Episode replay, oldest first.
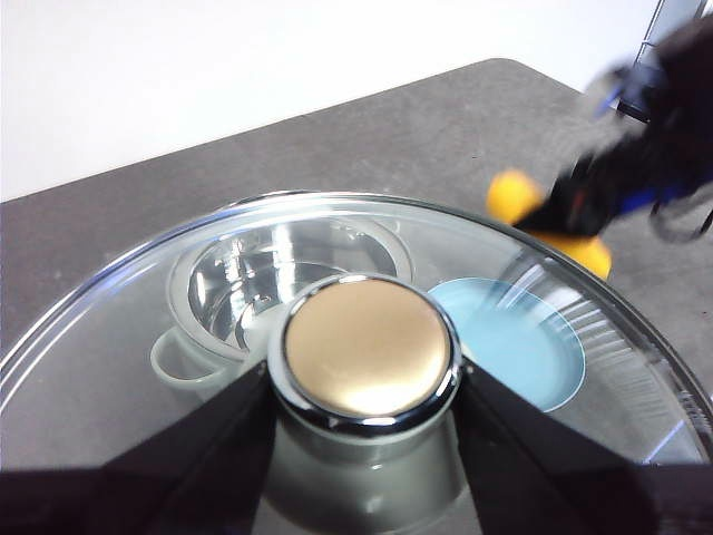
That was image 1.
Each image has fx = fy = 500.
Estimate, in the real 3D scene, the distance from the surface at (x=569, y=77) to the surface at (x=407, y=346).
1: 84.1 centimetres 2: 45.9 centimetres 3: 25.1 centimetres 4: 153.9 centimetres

4

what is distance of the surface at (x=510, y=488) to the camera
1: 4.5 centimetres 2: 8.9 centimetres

2

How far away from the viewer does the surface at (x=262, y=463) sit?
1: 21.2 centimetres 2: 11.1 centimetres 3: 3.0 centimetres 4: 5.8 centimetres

2

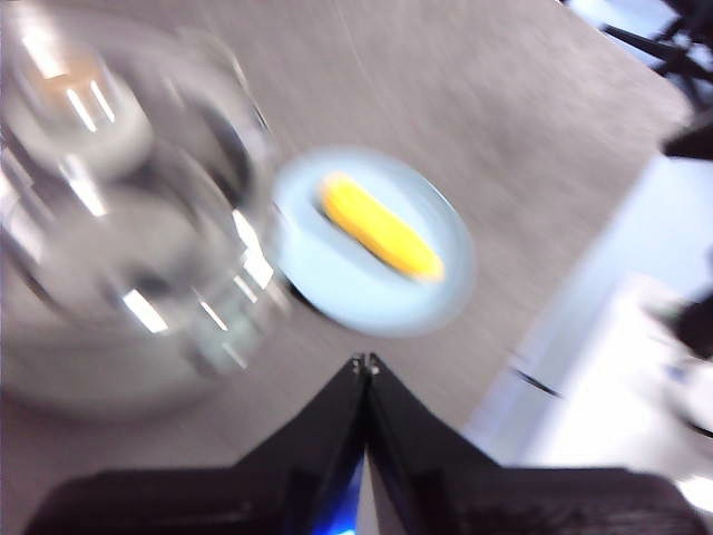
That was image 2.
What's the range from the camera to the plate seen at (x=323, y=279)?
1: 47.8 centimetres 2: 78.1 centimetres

1

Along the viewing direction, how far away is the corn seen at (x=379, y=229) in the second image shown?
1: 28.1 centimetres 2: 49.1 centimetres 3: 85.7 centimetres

2

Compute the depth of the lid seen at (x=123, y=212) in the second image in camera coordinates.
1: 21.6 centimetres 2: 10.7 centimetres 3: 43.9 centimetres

3

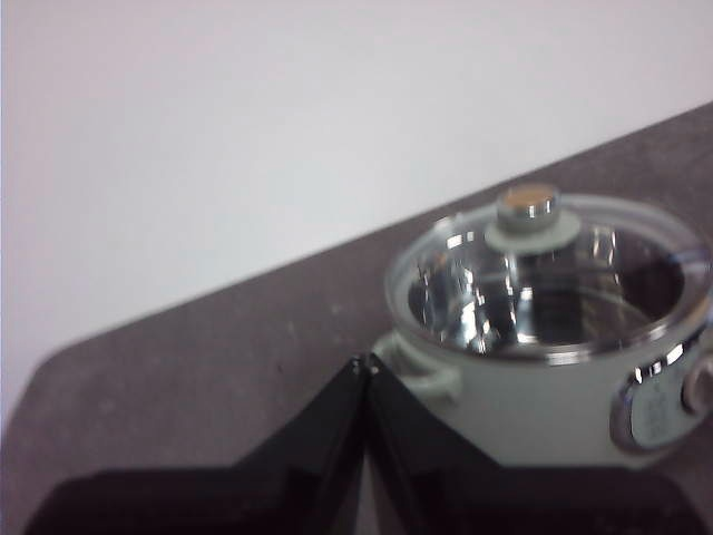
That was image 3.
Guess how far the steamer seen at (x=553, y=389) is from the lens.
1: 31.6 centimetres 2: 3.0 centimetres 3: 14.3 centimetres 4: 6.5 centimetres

1

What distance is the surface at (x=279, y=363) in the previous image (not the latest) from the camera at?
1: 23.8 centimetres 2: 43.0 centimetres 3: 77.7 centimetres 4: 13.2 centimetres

2

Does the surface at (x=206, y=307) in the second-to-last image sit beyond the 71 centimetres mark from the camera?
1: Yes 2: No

2

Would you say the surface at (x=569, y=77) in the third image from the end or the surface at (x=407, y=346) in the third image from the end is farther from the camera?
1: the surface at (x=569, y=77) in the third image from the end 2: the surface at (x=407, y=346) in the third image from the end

1

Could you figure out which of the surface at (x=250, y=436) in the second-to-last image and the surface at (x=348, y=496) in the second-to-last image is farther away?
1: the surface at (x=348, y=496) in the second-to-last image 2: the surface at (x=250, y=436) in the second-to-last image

2

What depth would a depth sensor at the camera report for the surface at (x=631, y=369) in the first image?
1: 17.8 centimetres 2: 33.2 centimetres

1

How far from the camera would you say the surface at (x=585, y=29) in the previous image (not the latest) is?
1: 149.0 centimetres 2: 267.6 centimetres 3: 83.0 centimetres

3

